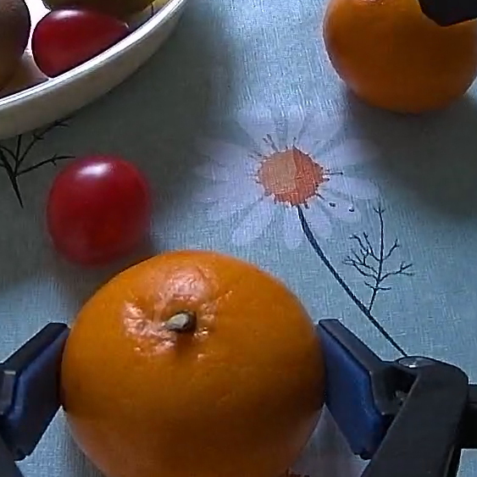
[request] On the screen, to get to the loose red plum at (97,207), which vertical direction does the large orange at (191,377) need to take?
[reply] up
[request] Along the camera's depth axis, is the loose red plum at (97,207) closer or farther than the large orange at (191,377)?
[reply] farther
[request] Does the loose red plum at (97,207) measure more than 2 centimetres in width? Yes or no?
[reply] yes
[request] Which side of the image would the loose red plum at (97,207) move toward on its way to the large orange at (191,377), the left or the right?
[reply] right
